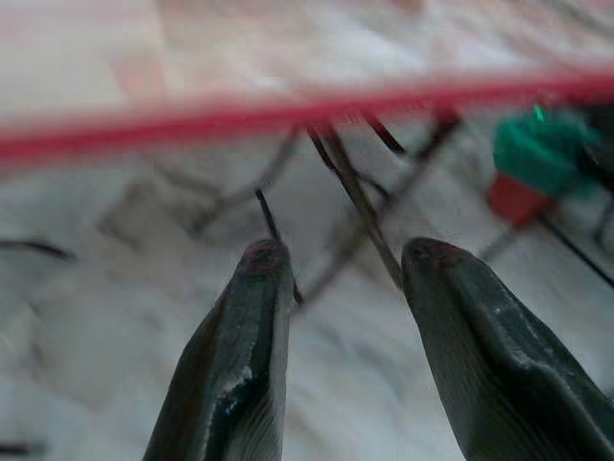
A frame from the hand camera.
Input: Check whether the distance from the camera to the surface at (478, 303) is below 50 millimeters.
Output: no
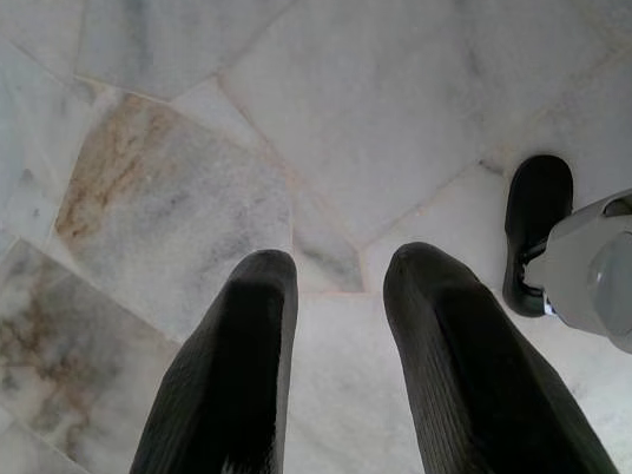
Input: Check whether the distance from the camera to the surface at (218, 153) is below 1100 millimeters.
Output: yes
